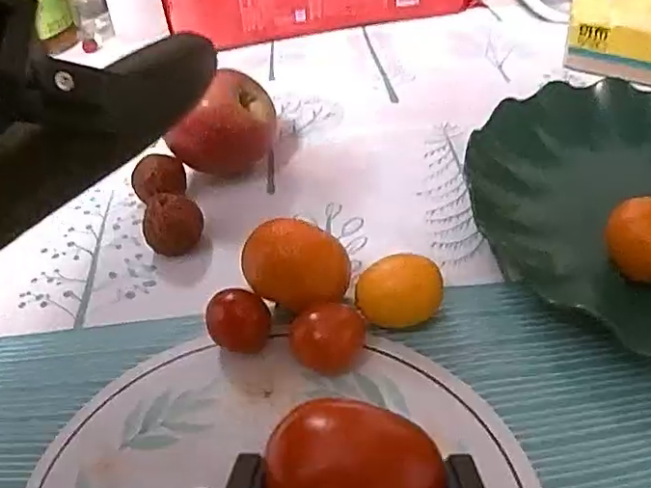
check: width of the orange fruit at (294, 264) < 1.1 in?
=> no
What's the depth to the red tomato at (353, 477)? Tell me briefly.
=> Relative to the camera, the red tomato at (353, 477) sits at a depth of 4 in.
